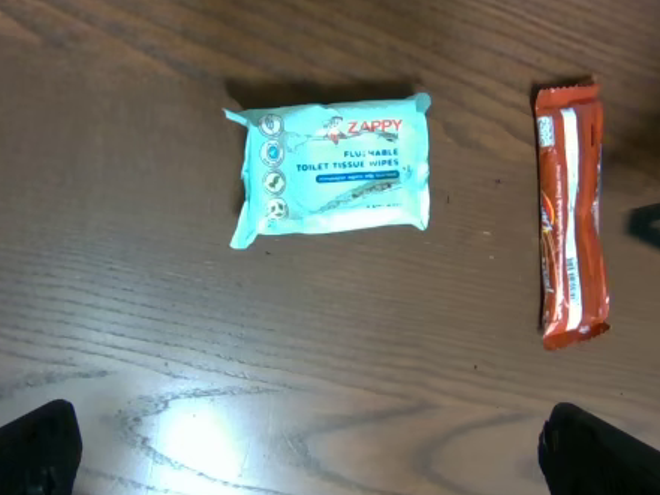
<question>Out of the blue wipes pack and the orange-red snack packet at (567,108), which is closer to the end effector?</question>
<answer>The blue wipes pack</answer>
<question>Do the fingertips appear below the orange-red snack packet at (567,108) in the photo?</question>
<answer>Yes</answer>
